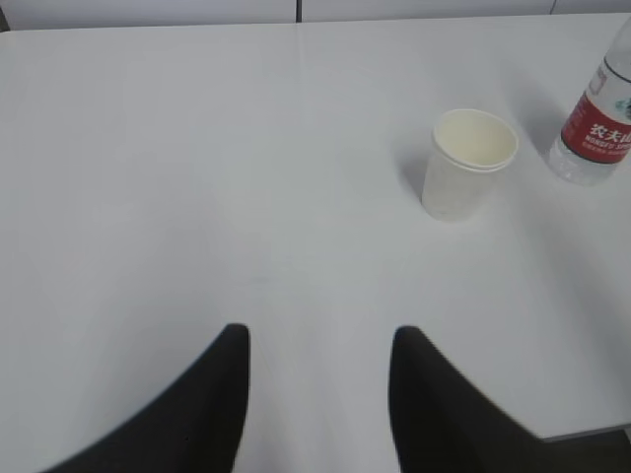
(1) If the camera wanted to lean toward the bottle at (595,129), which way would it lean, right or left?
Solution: Right.
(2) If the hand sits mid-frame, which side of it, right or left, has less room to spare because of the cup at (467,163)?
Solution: Right.
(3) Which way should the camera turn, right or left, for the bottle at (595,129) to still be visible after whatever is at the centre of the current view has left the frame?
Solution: Right.
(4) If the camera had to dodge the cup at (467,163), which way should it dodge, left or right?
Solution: Left.
